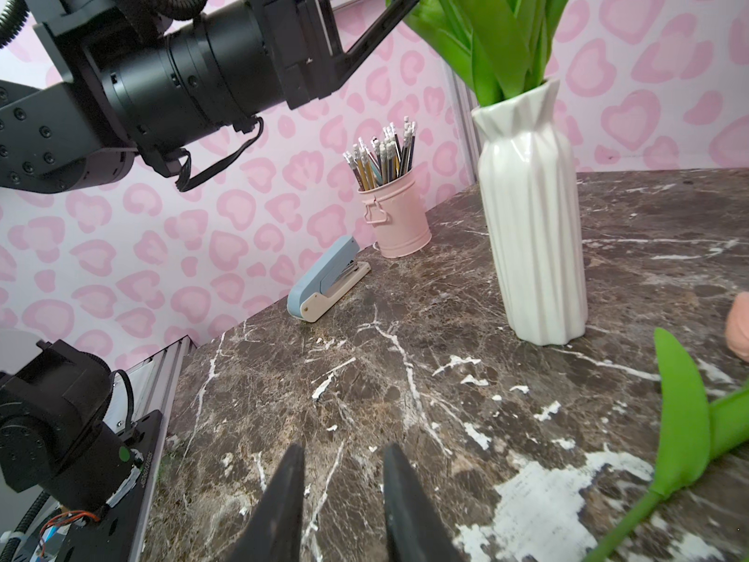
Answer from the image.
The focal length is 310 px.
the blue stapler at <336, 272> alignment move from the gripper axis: Left by 1.0 centimetres and down by 11.4 centimetres.
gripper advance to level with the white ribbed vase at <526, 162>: 15.0 centimetres.
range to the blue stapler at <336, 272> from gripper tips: 39.1 centimetres.
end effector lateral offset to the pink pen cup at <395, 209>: Right by 8.1 centimetres.
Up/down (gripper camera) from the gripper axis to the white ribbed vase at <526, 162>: Up.
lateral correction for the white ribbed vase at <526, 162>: Right.
